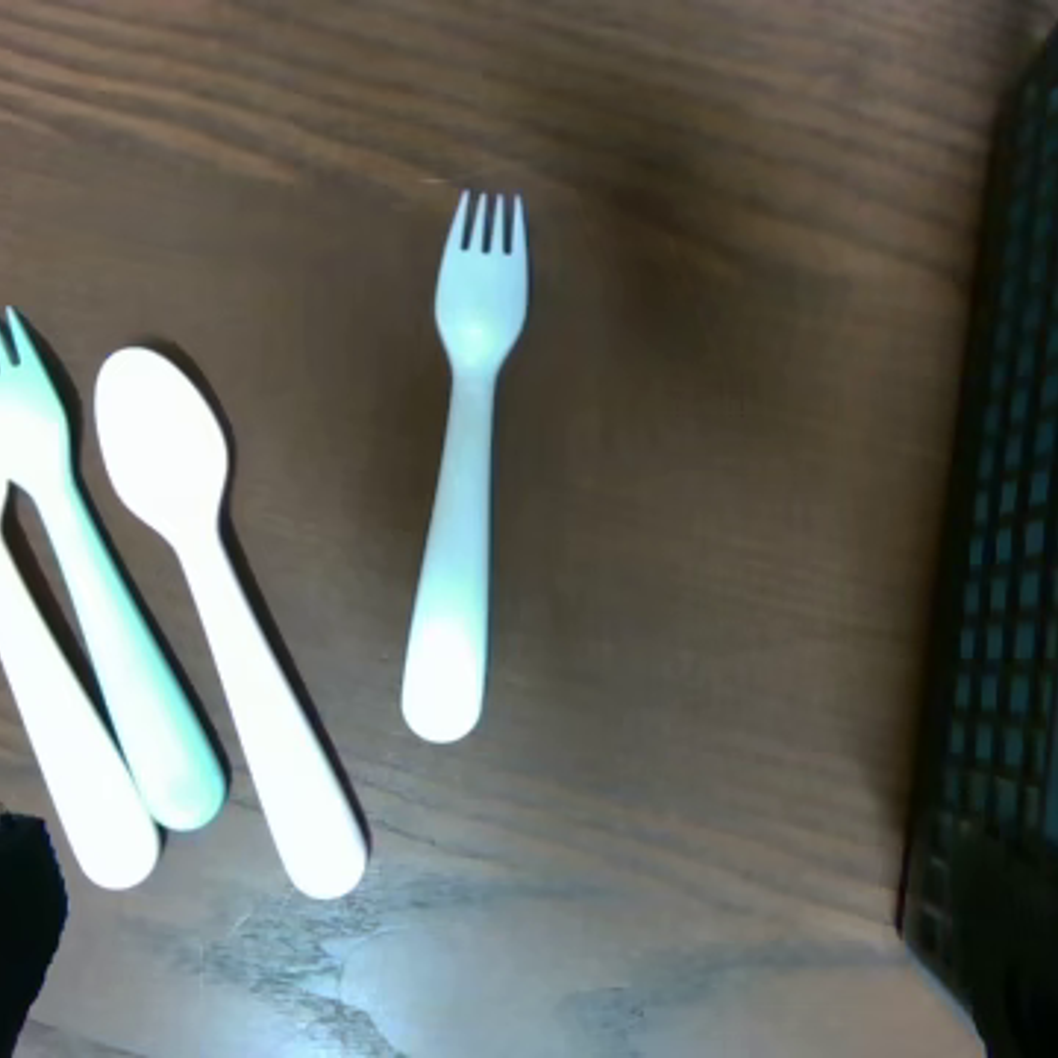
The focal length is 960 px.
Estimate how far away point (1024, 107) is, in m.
0.271
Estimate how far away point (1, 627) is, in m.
0.261
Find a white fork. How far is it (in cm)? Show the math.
Pixel: (486, 254)
Edge pixels: (442, 742), (490, 198)
Size in pixels = √((490 - 442)² + (742 - 198)²) = 546 px
True size ≈ 16.0 cm
Depth = focal length · true size / size in pixels = 960 · 16.0 / 546 = 28.1 cm
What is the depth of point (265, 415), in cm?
27.8
